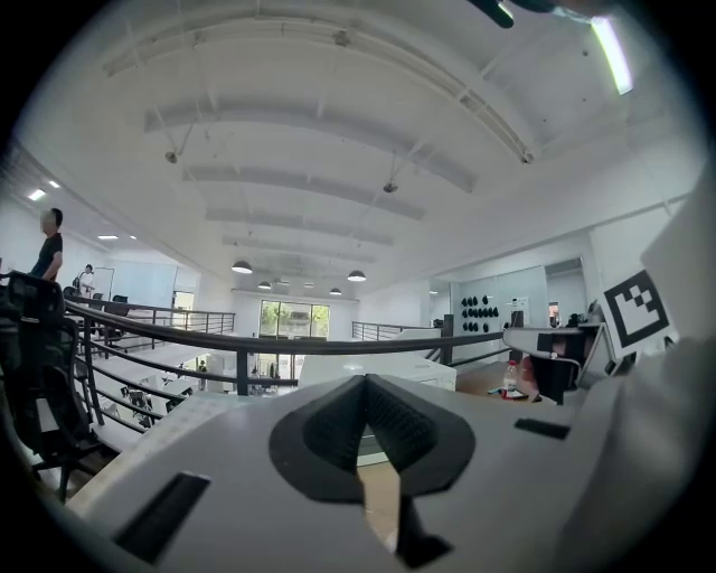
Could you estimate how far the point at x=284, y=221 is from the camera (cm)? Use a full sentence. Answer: Relative to the camera, the point at x=284, y=221 sits at a depth of 410 centimeters.
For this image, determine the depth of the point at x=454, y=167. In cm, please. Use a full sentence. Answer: The point at x=454, y=167 has a depth from the camera of 227 centimeters.
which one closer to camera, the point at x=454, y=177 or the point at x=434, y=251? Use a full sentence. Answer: The nearer to the camera, of the point at x=454, y=177 and the point at x=434, y=251, is the point at x=454, y=177.
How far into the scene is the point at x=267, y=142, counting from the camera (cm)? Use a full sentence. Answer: From the look of it, the point at x=267, y=142 is 197 centimeters from the camera.
